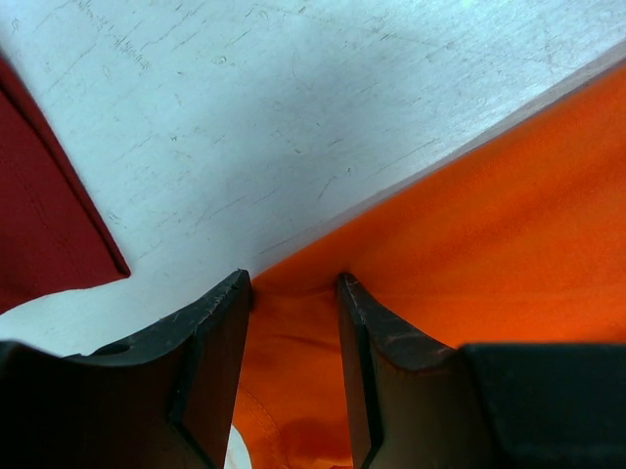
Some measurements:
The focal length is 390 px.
What lateral correction lines the TCP up with the orange cloth at [503, 248] in cm? No need to be exact.
=> right 7 centimeters
How far does the orange cloth at [503, 248] lie from the point of view of this shot in cm? No need to be exact.
=> 13 centimeters
